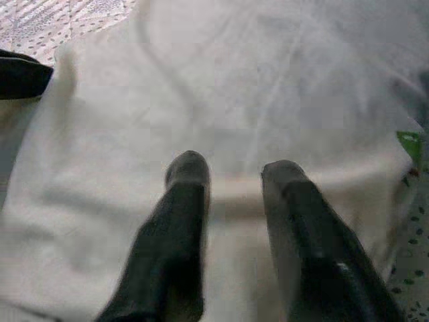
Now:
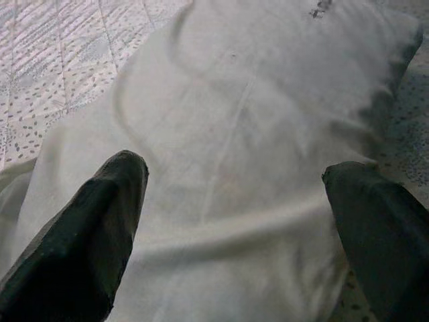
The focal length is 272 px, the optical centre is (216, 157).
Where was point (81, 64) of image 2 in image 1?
[90, 15]
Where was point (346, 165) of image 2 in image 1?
on the gripper
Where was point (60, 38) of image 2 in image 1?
out of view
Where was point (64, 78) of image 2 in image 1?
[71, 28]
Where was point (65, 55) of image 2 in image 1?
[73, 5]
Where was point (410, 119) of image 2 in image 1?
out of view
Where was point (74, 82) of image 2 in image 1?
[82, 33]
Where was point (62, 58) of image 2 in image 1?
[69, 8]
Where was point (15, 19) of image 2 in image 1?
out of view
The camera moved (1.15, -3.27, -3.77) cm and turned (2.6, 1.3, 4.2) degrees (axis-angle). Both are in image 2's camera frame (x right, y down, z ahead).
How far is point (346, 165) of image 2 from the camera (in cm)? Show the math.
Match in image 1: it moves with the camera, so can't triangulate
Estimated depth: about 9.8 cm
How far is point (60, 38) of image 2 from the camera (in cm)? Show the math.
Match in image 1: out of view, so can't triangulate
Estimated depth: about 56.7 cm
